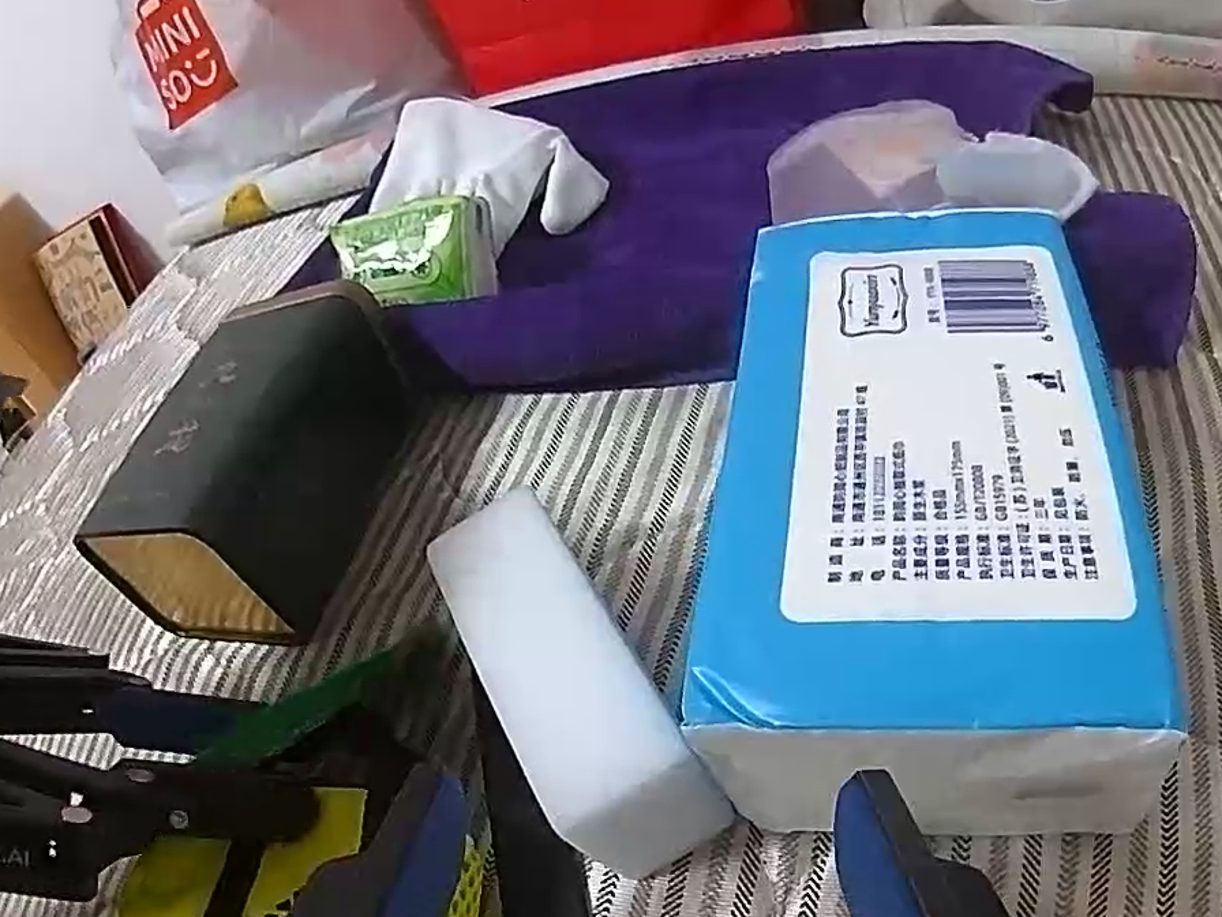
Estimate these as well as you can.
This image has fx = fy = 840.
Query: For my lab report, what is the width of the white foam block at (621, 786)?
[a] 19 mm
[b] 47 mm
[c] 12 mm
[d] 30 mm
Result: [d]
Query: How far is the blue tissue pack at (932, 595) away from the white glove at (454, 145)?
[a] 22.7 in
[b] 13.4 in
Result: [b]
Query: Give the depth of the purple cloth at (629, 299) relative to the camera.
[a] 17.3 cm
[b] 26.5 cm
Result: [b]
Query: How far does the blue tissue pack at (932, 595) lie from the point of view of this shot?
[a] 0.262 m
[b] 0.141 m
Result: [b]
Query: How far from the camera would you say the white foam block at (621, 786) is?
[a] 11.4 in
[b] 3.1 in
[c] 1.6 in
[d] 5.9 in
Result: [d]
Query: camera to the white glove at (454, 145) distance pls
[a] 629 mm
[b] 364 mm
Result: [b]
